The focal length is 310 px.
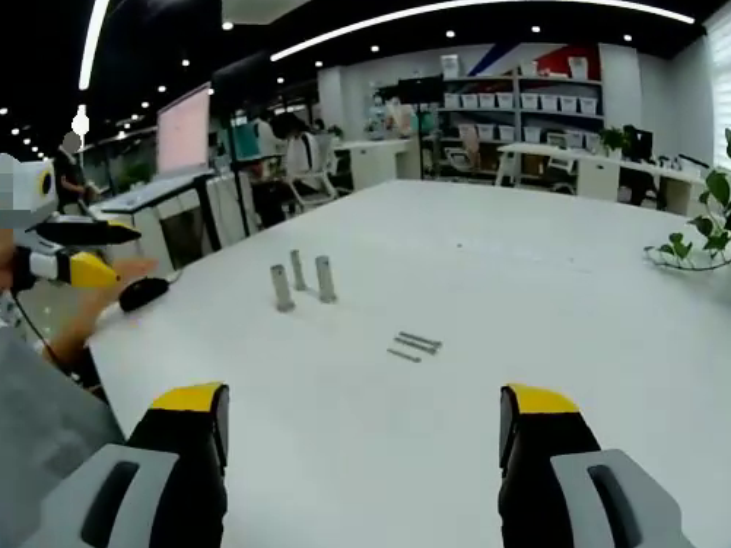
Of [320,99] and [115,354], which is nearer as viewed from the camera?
[115,354]

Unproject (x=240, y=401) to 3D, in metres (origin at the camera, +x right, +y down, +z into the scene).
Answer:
(-0.122, 0.129, 0.271)

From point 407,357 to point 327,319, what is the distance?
124mm

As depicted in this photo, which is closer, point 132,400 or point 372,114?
point 132,400

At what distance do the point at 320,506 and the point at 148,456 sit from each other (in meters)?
0.15

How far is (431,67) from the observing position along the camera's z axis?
4658mm

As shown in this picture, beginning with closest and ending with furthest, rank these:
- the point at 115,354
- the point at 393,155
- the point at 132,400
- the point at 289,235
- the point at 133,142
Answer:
the point at 132,400, the point at 115,354, the point at 289,235, the point at 393,155, the point at 133,142

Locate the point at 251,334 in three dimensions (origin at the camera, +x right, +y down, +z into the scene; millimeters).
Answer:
(-145, 79, 373)

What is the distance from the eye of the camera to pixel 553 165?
3.79 m

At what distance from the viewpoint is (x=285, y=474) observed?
201 mm

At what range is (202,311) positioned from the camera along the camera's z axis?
0.43 m

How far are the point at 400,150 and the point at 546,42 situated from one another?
11.333ft

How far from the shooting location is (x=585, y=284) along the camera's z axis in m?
0.40

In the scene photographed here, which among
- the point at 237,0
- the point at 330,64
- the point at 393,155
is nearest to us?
the point at 237,0

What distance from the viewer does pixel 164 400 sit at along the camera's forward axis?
0.374 ft

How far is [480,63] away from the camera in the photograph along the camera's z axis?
431.3cm

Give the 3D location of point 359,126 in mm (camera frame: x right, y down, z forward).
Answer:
(-102, -3016, 5820)

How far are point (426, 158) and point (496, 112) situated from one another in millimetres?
1660

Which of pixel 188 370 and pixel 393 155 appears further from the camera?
pixel 393 155

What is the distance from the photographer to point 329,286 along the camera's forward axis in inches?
16.81

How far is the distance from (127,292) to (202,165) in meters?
0.39

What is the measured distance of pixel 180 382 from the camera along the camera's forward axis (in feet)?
0.95

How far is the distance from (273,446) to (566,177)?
4.82 m
